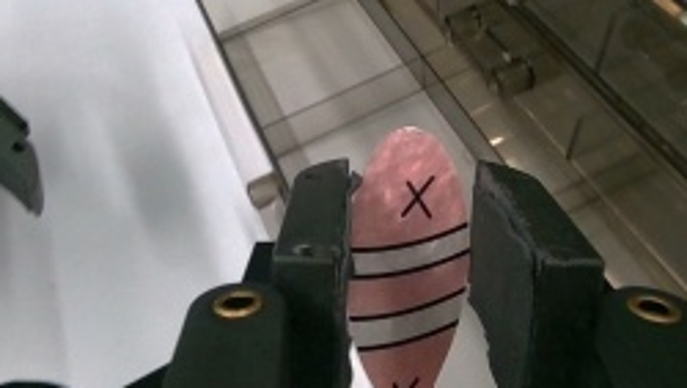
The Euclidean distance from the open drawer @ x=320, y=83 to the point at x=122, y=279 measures 4in.
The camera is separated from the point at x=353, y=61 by 10in.
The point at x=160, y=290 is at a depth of 8in.
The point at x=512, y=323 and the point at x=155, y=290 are 6in apart.
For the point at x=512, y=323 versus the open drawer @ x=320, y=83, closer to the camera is the point at x=512, y=323.
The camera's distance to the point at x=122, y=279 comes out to 8in.
